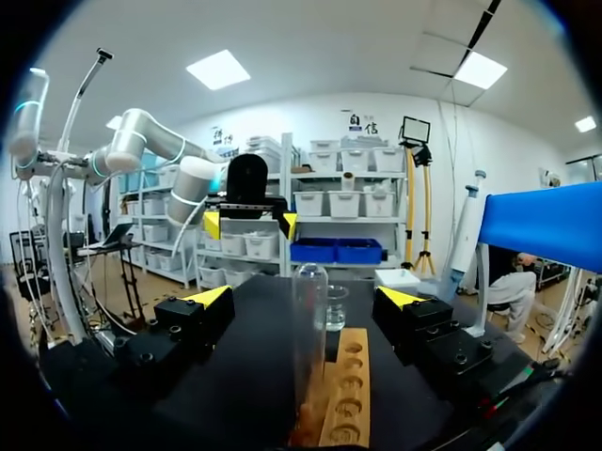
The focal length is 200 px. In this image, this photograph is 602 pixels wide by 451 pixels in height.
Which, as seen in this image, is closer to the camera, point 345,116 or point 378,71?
point 378,71

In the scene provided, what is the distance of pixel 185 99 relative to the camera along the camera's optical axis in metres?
2.14

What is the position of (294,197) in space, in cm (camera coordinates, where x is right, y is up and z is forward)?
(-9.9, 21.3, 197.0)

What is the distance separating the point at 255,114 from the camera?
8.348 feet

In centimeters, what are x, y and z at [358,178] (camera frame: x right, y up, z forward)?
(57.9, 43.2, 205.1)

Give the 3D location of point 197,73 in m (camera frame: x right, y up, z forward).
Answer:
(-1.247, 1.685, 1.578)

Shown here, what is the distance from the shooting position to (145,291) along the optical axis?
181.4 centimetres

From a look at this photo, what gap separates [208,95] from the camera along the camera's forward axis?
2.18 m

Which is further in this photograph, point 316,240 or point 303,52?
point 316,240

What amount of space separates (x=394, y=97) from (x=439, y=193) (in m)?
1.41

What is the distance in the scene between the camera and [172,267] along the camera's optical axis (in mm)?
2413

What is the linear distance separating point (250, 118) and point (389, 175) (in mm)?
2091

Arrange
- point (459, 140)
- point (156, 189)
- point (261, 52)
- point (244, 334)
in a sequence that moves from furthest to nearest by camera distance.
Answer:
point (156, 189), point (459, 140), point (261, 52), point (244, 334)

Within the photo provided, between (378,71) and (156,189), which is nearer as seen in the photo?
(378,71)

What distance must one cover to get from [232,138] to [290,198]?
153.9 cm

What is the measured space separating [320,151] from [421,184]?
1285 mm

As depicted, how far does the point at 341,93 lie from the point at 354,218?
1.78m

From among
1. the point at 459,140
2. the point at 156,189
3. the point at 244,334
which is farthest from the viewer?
the point at 156,189

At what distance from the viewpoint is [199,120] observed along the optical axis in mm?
2789

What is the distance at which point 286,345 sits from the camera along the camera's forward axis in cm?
30.9

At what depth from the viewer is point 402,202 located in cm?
201.5

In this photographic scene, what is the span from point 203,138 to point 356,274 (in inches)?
119.03

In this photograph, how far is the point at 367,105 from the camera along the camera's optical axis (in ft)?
7.24
